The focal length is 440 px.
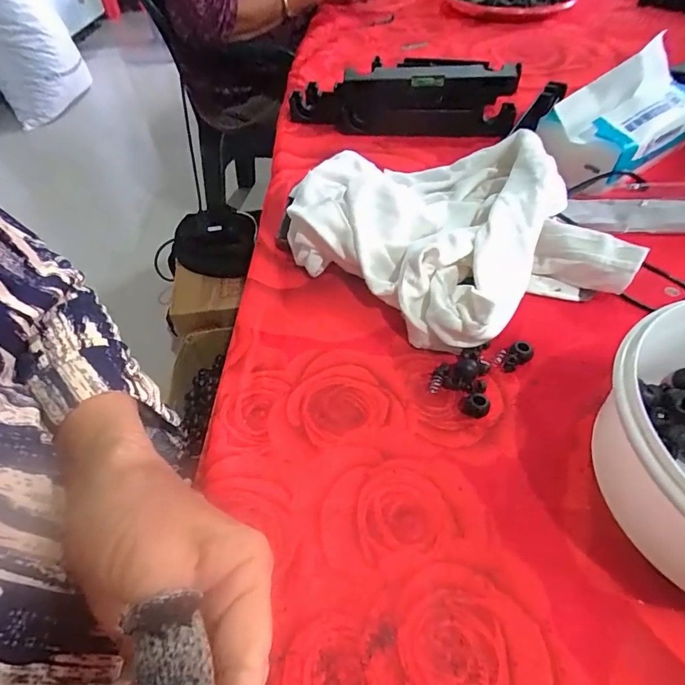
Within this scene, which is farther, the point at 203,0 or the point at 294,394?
the point at 203,0

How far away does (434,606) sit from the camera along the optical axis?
8.66 inches

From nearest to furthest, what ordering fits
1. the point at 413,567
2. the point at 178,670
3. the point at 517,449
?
the point at 178,670, the point at 413,567, the point at 517,449

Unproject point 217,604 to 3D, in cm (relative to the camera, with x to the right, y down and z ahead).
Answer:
(-4.7, 9.8, 16.5)

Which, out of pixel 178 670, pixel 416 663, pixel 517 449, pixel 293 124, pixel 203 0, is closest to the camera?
pixel 178 670

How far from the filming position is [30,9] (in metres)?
1.369

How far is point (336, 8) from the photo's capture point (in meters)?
0.765

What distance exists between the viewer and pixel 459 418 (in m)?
0.287

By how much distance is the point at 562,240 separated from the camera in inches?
13.24

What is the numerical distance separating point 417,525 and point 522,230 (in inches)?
9.10

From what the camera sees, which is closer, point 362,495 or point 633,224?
point 362,495

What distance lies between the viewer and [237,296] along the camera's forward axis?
2.556 feet

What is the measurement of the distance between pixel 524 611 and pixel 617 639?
4.1 cm

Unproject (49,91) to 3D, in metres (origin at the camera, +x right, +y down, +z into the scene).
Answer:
(-1.024, -0.876, 1.544)

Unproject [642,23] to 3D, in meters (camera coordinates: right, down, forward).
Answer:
(0.487, -0.518, 0.718)

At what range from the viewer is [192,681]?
0.138 meters

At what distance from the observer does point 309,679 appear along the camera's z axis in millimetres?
202

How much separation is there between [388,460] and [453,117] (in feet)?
1.345

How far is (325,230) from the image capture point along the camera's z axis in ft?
1.120

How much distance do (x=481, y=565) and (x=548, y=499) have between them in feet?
0.188

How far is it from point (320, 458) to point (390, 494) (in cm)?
4.7

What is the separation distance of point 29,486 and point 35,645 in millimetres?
60

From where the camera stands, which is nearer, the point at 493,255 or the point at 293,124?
the point at 493,255
